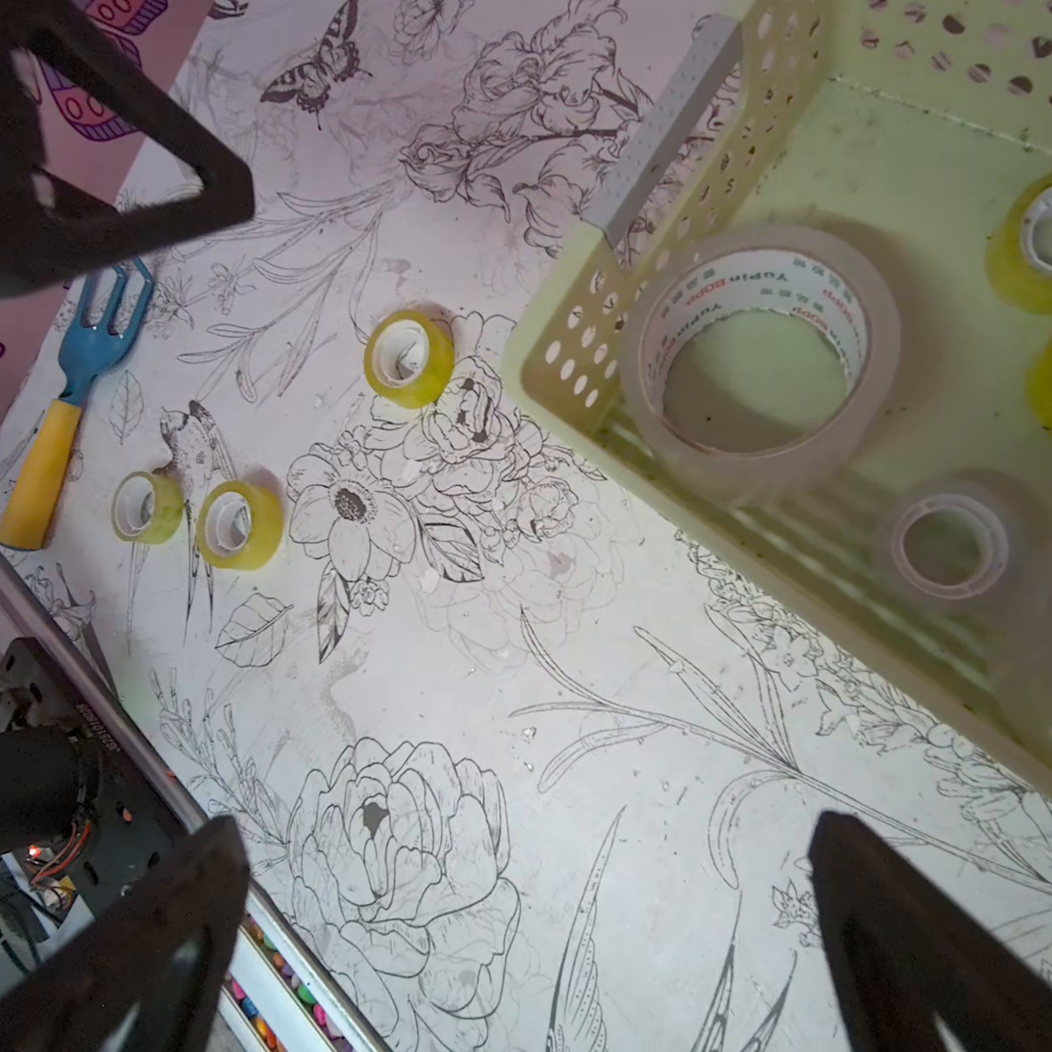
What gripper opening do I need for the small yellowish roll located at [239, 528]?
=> 5.2cm wide.
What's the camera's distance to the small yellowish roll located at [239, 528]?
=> 35.7cm from the camera.
